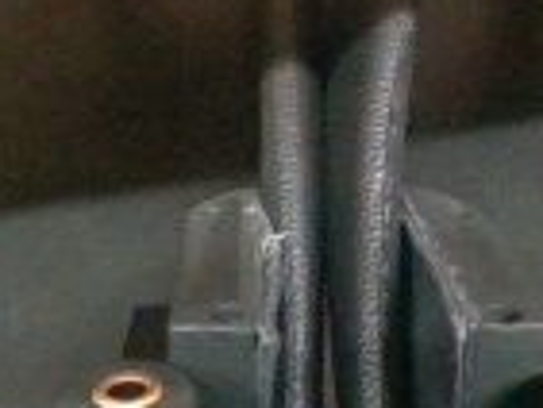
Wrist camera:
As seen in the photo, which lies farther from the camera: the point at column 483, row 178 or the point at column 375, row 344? the point at column 483, row 178
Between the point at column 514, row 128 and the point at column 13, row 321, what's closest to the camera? the point at column 13, row 321
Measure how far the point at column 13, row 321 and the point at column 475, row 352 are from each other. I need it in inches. 3.1 in
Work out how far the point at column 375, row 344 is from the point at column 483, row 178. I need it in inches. 2.5 in
